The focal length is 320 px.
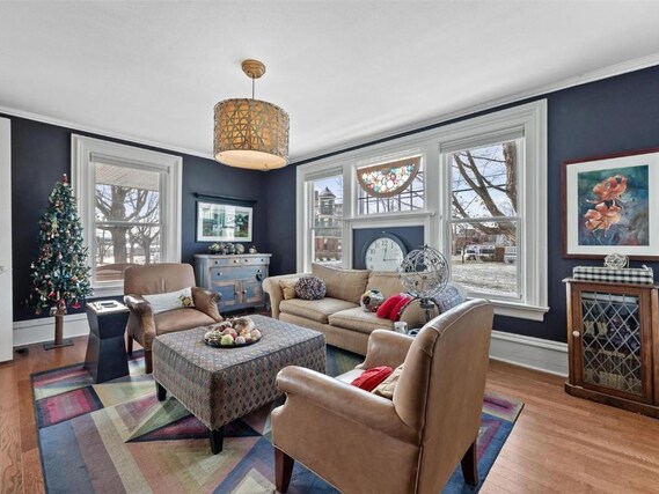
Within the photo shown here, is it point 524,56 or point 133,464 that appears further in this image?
point 524,56

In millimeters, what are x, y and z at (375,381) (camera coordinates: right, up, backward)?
(208, -609, -1437)

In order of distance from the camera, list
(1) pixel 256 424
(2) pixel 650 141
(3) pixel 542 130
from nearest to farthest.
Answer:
1. (1) pixel 256 424
2. (2) pixel 650 141
3. (3) pixel 542 130

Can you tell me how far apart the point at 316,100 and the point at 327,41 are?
92 centimetres

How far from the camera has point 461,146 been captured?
3.39 m

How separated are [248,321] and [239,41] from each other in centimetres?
199

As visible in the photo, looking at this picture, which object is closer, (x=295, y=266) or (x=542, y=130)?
(x=542, y=130)

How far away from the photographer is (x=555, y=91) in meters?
2.85

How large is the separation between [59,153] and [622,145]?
222 inches

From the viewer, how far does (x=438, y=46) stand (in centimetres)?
224

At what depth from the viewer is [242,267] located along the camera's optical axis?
4.83 metres

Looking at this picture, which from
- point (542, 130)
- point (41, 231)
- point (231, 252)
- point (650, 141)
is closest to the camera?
point (650, 141)

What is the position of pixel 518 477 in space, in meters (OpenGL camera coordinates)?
(0.97, -1.18, -1.63)

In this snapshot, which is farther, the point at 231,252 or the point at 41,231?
the point at 231,252

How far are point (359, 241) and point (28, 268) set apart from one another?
390 cm

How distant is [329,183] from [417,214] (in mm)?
1667

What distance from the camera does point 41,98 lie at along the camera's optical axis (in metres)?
3.06

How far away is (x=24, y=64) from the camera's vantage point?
8.02ft

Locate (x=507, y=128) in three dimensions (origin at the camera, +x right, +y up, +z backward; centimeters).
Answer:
(173, 115, -310)

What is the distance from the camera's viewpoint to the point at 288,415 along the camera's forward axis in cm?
140

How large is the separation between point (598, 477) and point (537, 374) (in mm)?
1305

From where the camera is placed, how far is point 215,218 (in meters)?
5.08

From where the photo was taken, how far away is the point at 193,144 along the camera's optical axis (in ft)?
14.6
